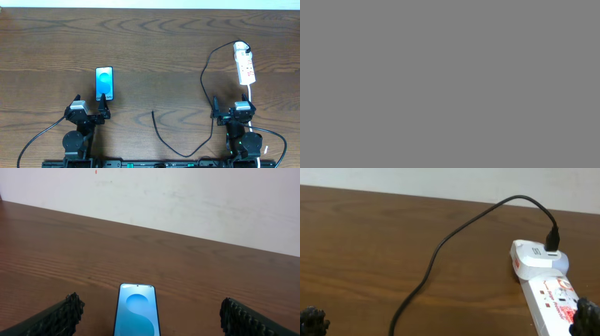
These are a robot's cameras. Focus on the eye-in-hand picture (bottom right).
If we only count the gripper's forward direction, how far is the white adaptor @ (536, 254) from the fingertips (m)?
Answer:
Close to 0.223 m.
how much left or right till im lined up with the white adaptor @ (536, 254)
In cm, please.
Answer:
12.5 cm right, roughly.
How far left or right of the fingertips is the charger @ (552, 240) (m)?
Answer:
Around 0.151 m right.
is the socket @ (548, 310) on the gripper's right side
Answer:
Yes
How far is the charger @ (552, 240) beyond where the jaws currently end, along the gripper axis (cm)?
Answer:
About 23.9 cm along the axis.
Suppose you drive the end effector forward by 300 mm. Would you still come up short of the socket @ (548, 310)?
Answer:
No
